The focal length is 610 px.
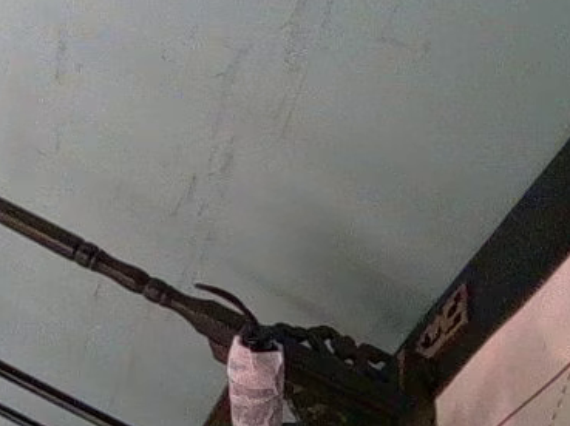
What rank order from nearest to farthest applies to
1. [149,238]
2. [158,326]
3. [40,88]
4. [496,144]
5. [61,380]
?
[496,144]
[40,88]
[149,238]
[158,326]
[61,380]

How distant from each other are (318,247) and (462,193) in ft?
0.32

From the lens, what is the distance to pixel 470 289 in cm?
36.6

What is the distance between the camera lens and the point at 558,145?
351 millimetres

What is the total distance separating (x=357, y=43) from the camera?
34.4 cm

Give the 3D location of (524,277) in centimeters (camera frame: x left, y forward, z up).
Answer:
(-11.9, 31.3, -3.2)

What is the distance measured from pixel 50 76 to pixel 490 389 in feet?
1.04

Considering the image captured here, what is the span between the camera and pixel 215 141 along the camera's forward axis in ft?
1.28

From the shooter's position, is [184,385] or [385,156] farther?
[184,385]

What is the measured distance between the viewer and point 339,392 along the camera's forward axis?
309 millimetres

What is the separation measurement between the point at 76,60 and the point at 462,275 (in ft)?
0.91

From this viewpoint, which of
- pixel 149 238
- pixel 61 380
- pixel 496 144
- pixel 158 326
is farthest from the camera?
pixel 61 380

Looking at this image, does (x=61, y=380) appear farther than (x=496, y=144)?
Yes

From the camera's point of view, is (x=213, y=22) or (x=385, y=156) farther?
(x=385, y=156)

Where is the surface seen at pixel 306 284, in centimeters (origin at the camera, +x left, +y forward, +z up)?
(-1.5, 43.3, -5.1)

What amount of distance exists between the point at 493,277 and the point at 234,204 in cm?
16.8

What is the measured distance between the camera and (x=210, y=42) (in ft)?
1.18

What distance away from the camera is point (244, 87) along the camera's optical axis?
369 millimetres

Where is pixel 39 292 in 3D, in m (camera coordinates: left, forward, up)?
(0.205, 0.487, -0.066)

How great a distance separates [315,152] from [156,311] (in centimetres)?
19.1

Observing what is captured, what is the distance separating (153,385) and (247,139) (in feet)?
0.83

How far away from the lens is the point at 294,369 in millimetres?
308

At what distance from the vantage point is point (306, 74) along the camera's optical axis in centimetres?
35.8
